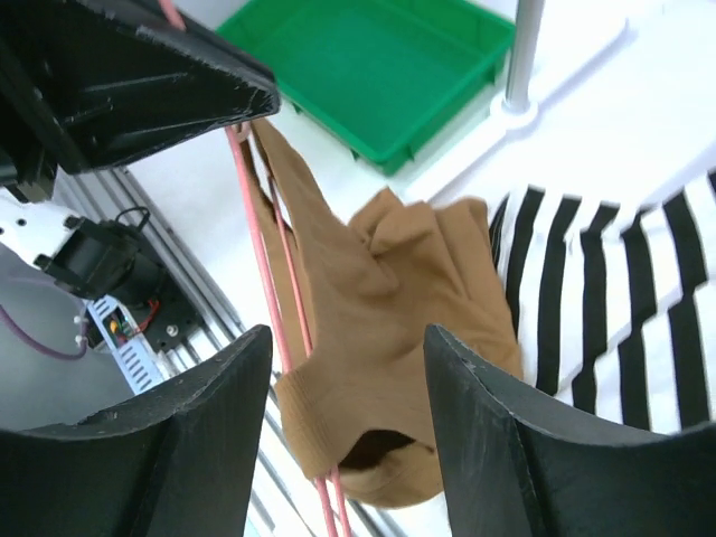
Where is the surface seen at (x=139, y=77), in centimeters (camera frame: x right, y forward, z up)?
(-7.7, 15.2, 6.8)

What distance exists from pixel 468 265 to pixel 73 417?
50.7cm

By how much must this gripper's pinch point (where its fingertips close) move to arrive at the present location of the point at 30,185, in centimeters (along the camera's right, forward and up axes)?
(-10.9, 0.0, 5.0)

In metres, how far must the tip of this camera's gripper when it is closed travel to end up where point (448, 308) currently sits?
0.317

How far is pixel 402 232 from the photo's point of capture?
48.2 centimetres

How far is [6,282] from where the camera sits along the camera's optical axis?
0.642 meters

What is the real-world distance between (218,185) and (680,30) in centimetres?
62.8

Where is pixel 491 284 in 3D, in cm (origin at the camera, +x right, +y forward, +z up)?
(13.9, 45.4, -1.3)

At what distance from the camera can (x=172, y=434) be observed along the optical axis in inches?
2.63

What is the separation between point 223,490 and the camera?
92 millimetres

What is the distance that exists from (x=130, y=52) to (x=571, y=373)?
396mm

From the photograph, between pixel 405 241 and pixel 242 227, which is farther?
pixel 242 227

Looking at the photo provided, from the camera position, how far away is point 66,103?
14.8cm

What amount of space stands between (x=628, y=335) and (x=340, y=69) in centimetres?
50.9

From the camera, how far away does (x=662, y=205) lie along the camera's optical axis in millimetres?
403

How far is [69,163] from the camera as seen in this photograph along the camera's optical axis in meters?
0.158

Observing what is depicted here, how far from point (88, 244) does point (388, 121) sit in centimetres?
38.6

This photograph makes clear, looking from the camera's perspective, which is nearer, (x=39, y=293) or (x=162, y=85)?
(x=162, y=85)

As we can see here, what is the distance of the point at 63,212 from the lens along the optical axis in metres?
0.424

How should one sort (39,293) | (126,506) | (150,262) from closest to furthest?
(126,506) < (150,262) < (39,293)

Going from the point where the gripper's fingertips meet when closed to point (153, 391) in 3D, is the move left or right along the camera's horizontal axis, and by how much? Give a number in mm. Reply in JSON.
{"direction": "left", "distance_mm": 38}

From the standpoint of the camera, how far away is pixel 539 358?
0.406 m

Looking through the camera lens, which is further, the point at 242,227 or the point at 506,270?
the point at 242,227

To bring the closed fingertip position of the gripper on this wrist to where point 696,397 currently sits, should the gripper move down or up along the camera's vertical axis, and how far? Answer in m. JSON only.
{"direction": "down", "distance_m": 0.076}

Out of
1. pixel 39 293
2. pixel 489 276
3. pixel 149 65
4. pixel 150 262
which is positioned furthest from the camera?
pixel 39 293

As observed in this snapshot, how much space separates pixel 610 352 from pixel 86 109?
0.397 metres

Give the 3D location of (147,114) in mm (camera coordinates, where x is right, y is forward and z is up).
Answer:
(-79, 164, 59)
